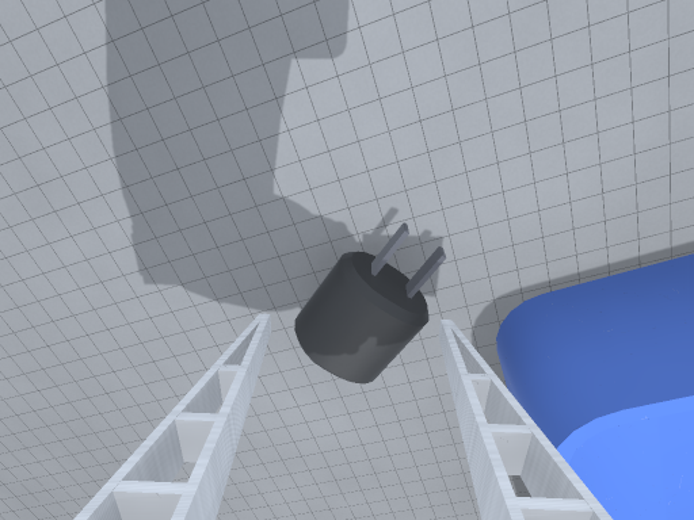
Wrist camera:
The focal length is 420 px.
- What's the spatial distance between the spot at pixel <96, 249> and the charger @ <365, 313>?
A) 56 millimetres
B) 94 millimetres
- B) 94 millimetres
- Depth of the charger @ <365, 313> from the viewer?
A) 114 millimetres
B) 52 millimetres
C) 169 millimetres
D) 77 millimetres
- A) 114 millimetres
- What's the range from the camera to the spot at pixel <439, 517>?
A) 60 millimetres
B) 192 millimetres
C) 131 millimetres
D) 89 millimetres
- B) 192 millimetres
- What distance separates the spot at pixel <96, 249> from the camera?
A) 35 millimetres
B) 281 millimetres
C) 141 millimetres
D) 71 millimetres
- C) 141 millimetres
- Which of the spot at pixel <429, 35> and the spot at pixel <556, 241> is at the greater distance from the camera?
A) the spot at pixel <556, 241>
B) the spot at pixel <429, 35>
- A) the spot at pixel <556, 241>
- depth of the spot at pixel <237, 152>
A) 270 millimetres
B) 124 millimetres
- B) 124 millimetres
